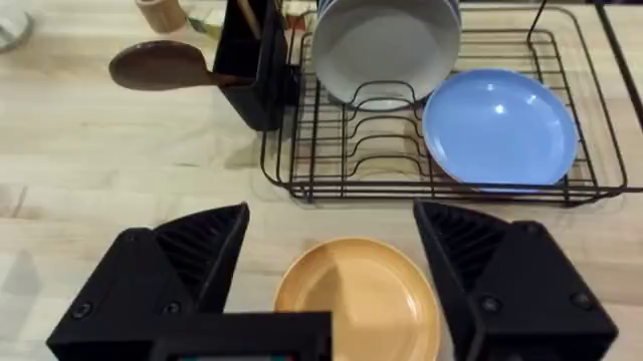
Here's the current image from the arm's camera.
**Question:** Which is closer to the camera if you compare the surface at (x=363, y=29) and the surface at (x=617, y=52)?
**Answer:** The surface at (x=363, y=29) is closer.

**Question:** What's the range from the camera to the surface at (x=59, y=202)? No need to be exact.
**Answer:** Its depth is about 48 cm.

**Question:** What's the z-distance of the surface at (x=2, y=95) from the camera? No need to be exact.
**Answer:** I'd estimate 57 cm.

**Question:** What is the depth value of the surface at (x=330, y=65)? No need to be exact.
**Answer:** It's about 47 cm away.

